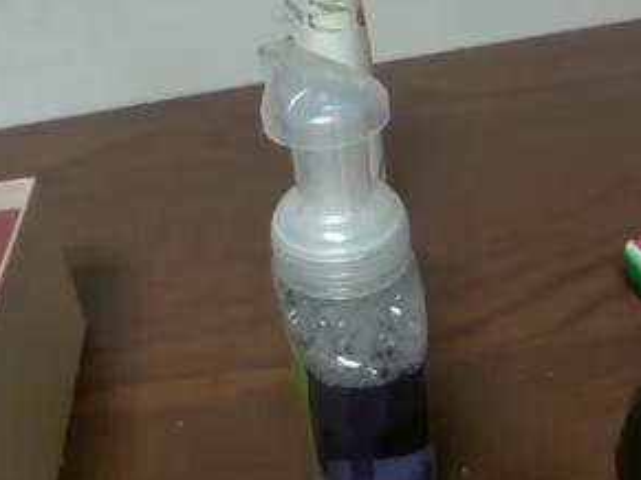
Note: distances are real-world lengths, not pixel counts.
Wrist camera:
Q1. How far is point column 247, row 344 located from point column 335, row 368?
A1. about 15.4 cm

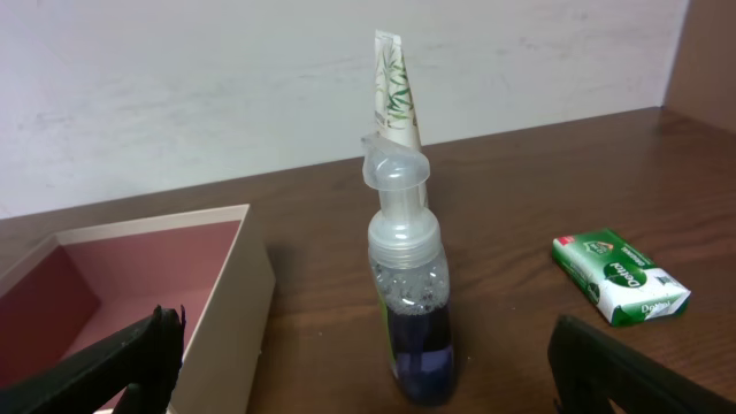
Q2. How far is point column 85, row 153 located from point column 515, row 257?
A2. about 61.4 cm

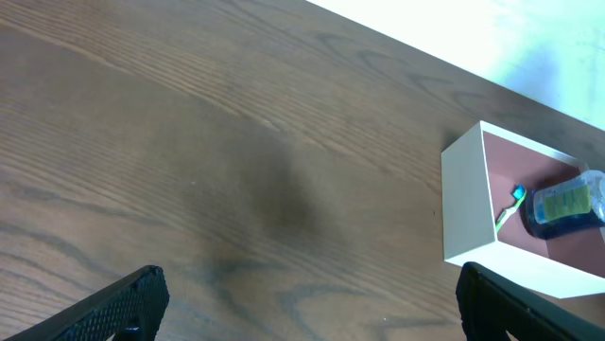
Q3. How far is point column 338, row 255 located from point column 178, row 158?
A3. about 23.4 cm

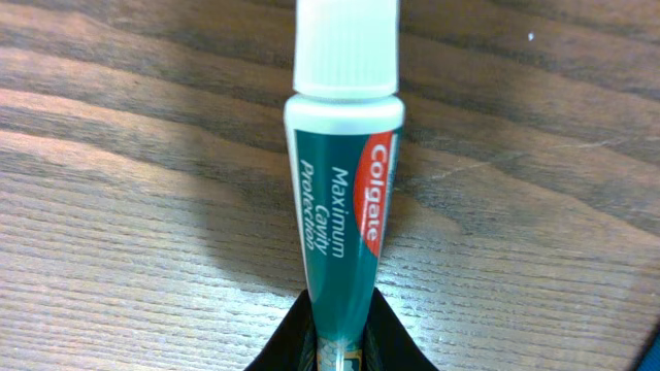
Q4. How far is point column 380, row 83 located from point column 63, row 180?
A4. about 8.8 cm

